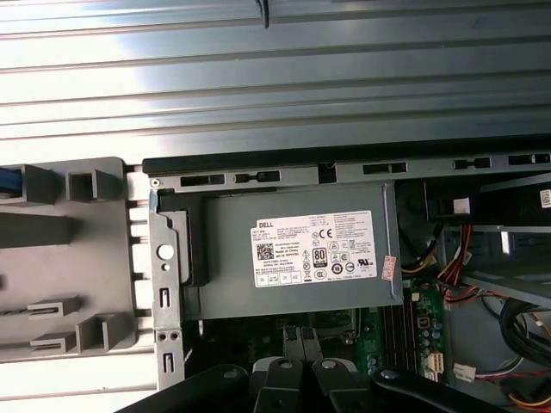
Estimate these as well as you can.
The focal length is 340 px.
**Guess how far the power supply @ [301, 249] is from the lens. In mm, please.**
215 mm

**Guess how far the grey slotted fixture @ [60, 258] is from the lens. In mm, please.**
365 mm

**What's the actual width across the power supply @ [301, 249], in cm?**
7.8 cm

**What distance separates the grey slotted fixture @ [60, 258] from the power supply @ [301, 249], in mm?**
292 mm

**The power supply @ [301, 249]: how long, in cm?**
11.8 cm

